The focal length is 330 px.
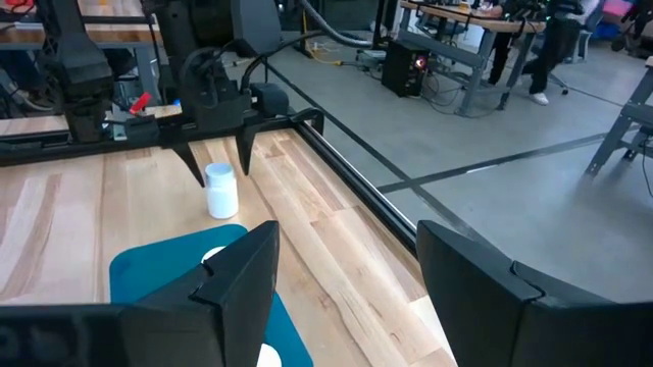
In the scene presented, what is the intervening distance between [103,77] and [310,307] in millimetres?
466

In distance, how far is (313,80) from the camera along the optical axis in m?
3.85

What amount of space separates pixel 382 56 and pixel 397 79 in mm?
1100

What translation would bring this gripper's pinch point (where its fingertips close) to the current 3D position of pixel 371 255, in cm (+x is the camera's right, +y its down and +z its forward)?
(5.0, 7.5, 31.4)

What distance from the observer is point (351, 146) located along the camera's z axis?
2562 mm

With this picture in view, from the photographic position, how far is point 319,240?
0.44m

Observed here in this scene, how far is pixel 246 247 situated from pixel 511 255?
1.95 m

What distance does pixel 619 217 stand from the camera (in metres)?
2.08

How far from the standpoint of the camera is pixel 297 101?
325.3 centimetres

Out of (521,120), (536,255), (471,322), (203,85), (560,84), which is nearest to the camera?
(471,322)

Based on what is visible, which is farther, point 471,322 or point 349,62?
point 349,62

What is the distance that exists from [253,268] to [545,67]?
15.242ft

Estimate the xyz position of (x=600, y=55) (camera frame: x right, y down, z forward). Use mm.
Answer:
(4379, -2003, 5197)

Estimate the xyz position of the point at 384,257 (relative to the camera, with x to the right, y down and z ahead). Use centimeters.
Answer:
(7.6, 9.6, 42.2)

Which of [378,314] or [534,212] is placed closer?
[378,314]

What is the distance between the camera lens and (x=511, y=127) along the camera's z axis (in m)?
3.14

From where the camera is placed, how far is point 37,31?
1.19 meters

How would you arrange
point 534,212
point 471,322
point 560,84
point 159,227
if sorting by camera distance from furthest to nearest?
point 560,84 → point 534,212 → point 159,227 → point 471,322

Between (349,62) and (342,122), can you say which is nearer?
(342,122)

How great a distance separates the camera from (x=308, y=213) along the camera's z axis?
482 millimetres

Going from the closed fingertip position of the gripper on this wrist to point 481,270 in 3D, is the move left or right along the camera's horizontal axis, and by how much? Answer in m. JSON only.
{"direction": "right", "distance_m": 0.024}

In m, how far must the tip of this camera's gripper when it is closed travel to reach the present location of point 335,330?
0.26

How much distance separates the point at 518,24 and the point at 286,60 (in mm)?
2721

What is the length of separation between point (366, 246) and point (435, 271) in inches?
13.76

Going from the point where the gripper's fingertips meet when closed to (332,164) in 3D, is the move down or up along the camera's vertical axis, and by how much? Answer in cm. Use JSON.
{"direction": "up", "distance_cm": 4.9}

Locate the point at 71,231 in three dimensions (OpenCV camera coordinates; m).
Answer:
(-0.315, 0.063, 0.409)

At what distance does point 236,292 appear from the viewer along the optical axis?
64 millimetres
